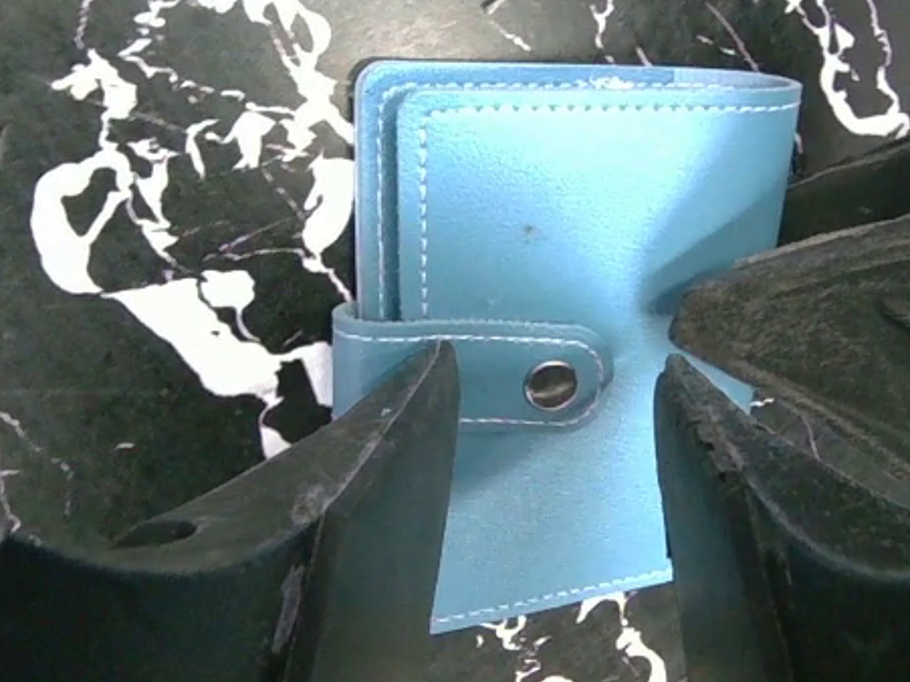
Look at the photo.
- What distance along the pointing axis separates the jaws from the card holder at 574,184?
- 2.1 cm
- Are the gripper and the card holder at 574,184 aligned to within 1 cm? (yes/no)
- No
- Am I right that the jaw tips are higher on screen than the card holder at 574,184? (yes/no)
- No
